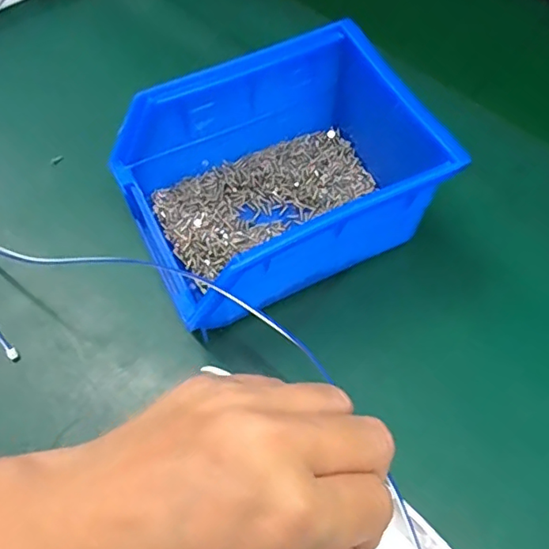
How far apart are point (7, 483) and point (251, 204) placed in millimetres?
193

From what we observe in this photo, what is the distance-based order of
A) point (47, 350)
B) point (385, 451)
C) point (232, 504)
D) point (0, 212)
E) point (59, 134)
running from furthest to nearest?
point (59, 134) > point (0, 212) > point (47, 350) > point (385, 451) > point (232, 504)

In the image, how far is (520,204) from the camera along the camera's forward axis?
0.319 meters

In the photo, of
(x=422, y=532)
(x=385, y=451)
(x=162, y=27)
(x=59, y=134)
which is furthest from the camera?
(x=162, y=27)

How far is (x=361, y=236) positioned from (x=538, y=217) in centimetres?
11.8

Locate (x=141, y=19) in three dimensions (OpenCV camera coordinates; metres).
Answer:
(-0.098, -0.188, 0.411)

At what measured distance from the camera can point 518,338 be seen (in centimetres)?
28.7

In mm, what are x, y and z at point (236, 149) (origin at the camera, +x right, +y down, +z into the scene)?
(-21, -70, 313)

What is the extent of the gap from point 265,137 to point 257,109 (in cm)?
2.1

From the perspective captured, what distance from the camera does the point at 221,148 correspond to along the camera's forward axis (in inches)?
12.10

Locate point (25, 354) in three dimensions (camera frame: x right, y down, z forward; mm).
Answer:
(-126, 40, 281)

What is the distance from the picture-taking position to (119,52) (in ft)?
1.324

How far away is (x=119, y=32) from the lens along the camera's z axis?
40.7cm

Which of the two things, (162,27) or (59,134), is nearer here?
(59,134)

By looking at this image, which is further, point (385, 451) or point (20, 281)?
point (20, 281)

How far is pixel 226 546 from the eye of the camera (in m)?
0.141

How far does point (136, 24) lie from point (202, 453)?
35.6cm

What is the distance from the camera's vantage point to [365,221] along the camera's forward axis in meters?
0.253

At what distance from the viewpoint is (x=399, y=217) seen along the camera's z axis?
0.267 metres

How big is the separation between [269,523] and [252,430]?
2.5 cm

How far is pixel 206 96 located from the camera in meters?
0.275

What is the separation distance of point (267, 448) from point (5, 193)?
26.1 centimetres

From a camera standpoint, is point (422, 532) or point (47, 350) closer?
point (422, 532)
